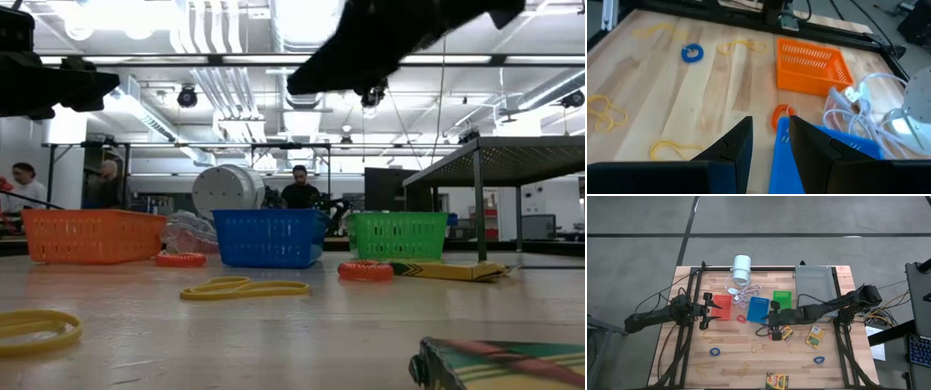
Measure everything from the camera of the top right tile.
(1) How far back from the lens is point (704, 32)?
Solution: 0.447 m.
(2) Work out how far point (634, 76) is from the camera's viewpoint.
Solution: 0.319 m.
(3) Find the real distance, not the image one, between point (615, 149) and the blue basket at (790, 168).
Solution: 0.246 m.
(4) Not the pixel distance, the real one: how far is point (919, 20) from point (704, 32)?
Solution: 3.515 m.
(5) If you measured straight from point (719, 54) to point (634, 76) with a ruler, what would you get?
Solution: 0.170 m.
(6) Could you estimate how far the blue basket at (790, 168) is from the camera?
Solution: 0.264 m.
